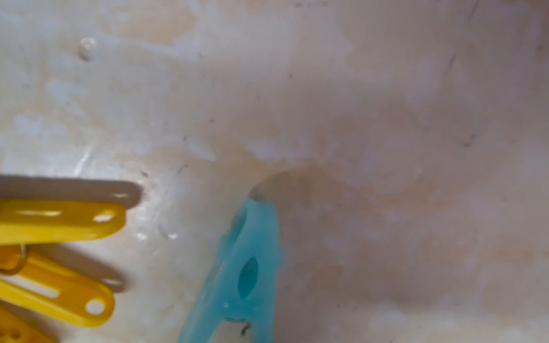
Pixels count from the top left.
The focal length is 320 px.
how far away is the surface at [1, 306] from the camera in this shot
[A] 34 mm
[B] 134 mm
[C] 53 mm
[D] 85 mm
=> [D] 85 mm
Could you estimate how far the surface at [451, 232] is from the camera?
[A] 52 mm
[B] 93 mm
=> [B] 93 mm
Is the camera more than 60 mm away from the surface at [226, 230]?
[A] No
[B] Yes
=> [B] Yes
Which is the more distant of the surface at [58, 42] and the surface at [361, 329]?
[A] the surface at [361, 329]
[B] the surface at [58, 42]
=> [A] the surface at [361, 329]
